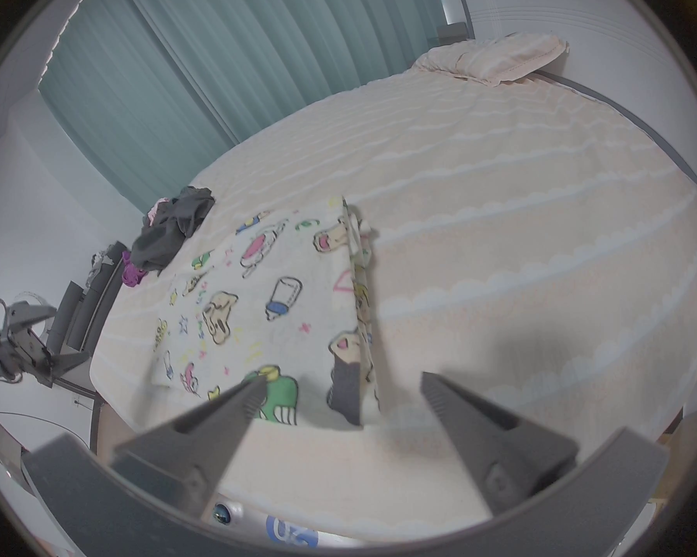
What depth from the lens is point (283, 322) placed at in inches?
5.23

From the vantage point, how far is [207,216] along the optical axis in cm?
42.0

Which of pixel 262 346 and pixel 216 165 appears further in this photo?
pixel 216 165

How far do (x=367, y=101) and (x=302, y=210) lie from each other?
24.47 inches

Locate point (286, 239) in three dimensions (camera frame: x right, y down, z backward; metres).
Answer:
(-0.053, -0.034, -0.168)

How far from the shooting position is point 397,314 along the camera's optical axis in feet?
0.477

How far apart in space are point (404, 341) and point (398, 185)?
0.599 ft

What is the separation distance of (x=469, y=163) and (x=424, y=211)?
0.346ft

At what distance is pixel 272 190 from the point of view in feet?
1.163

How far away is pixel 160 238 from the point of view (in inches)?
15.49

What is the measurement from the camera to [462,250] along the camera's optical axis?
154 millimetres

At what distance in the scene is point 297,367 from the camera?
0.110m

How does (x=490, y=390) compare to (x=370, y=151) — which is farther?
(x=370, y=151)

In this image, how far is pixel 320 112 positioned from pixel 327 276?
850 mm

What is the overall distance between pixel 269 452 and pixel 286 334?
0.098 metres

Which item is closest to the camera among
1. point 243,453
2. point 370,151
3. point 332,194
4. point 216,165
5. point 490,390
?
point 490,390

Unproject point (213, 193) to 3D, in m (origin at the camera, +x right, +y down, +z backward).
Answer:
(-0.450, -0.285, -0.556)

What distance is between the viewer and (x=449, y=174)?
207 mm

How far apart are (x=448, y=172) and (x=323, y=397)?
0.256m

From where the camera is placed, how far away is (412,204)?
0.202 metres

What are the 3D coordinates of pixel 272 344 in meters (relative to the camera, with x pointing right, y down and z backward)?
(-0.050, 0.044, -0.123)

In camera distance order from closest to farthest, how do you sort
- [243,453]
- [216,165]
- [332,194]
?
1. [243,453]
2. [332,194]
3. [216,165]

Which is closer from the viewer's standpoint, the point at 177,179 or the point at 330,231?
the point at 330,231
